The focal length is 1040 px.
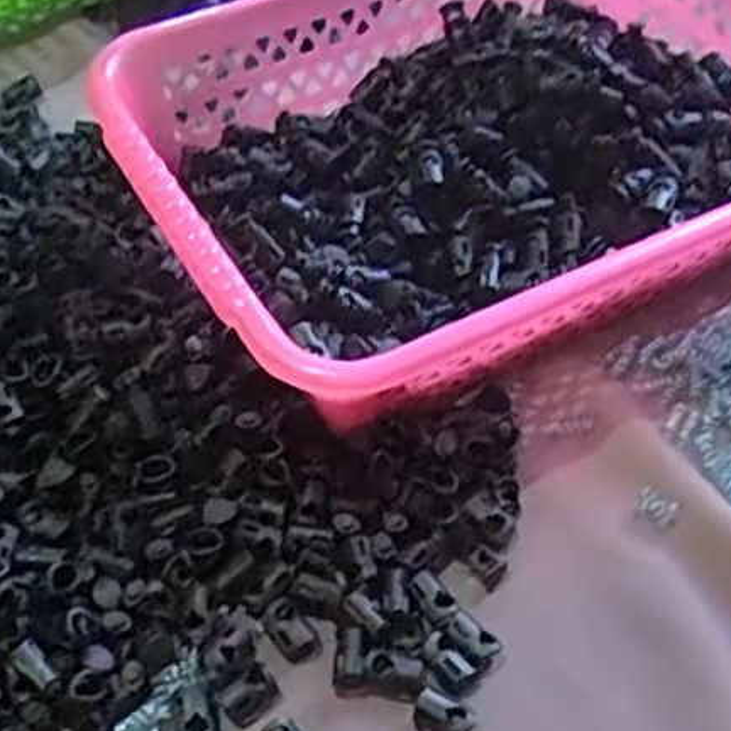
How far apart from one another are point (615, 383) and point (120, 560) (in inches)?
8.48

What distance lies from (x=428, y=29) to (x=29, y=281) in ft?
0.768

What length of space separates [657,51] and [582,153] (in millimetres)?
87

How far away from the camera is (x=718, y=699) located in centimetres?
34.9

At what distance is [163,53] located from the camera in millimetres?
461

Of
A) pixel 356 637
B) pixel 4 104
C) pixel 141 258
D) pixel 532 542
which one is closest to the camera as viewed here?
pixel 356 637

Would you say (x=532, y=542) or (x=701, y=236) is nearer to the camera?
(x=532, y=542)

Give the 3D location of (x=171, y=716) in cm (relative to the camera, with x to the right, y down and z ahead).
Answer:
(-6.4, 11.6, 33.7)

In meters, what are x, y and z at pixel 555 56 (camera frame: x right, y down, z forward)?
(0.089, -0.144, 0.496)

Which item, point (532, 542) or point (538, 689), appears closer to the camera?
point (538, 689)

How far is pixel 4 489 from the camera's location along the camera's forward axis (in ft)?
1.267

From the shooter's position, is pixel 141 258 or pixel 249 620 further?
pixel 141 258

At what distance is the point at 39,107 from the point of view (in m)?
0.540

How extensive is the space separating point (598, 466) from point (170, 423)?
6.68 inches

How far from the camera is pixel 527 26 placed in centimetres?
51.3

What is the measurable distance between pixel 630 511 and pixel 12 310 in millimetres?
255

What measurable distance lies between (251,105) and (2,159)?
117 mm

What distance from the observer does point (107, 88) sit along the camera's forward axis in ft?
1.421

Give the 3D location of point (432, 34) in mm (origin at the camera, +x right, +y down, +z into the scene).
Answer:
(33, -162, 520)

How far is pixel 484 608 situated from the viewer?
0.370 metres

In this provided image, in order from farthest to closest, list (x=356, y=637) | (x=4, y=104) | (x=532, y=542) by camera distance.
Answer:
(x=4, y=104) > (x=532, y=542) > (x=356, y=637)

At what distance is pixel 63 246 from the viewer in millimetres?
426

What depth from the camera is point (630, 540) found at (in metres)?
0.390
